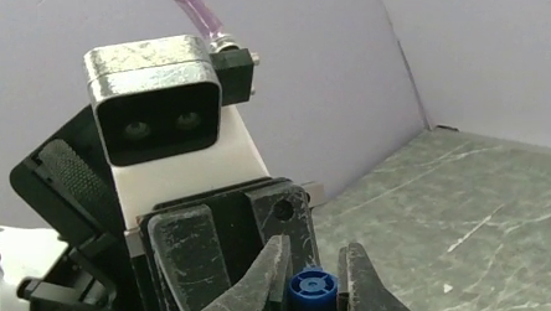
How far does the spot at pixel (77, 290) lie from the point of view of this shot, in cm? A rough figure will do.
Maybe 30 cm.
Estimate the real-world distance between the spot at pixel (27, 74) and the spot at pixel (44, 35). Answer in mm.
They're about 52 mm apart.
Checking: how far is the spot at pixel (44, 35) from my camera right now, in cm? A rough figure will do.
Somewhere near 70 cm.
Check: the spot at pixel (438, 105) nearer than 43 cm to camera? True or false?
False
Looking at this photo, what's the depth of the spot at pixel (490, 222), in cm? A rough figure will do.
Roughly 66 cm.
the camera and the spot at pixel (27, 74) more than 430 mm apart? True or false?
True
